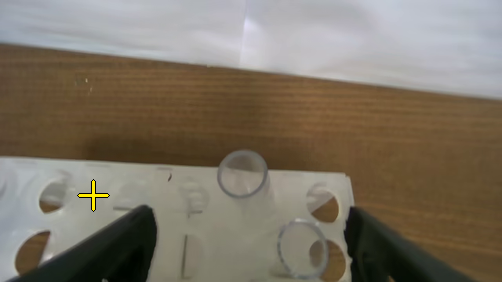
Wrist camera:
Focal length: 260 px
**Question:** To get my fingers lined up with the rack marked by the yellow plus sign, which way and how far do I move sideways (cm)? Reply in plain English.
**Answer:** Estimate: 7.1 centimeters left.

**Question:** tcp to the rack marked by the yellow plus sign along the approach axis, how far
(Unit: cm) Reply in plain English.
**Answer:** Approx. 1.6 centimeters.

